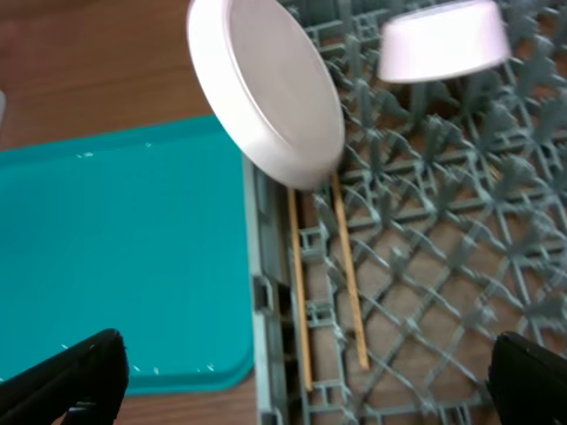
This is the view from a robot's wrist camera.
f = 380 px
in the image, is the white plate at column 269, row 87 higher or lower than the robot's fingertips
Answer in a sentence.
The white plate at column 269, row 87 is higher in the image.
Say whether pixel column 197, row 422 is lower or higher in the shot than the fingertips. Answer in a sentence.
In the shot, pixel column 197, row 422 appears lower than the fingertips.
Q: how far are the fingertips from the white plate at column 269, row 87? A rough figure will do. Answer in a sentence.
The distance separating the white plate at column 269, row 87 from the fingertips is 232 millimetres.
